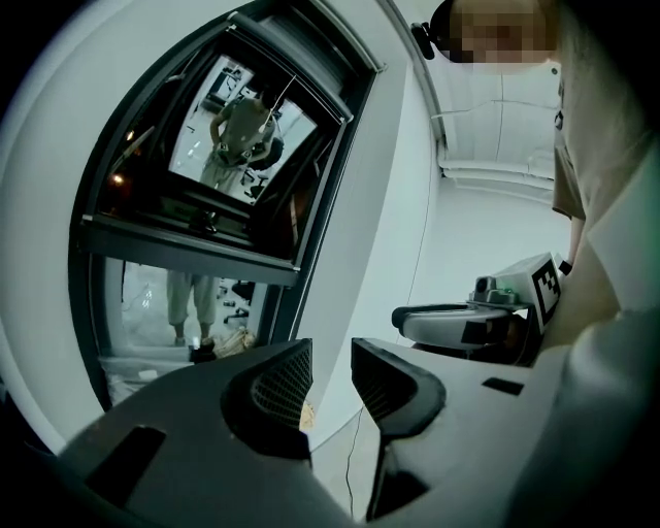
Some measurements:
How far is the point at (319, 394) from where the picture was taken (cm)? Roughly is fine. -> 51
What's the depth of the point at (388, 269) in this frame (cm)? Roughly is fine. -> 63
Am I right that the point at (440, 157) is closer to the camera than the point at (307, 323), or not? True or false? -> False.
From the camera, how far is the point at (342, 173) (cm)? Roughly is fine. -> 64
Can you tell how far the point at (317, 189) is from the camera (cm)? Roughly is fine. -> 62
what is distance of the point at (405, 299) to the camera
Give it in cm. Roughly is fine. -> 103
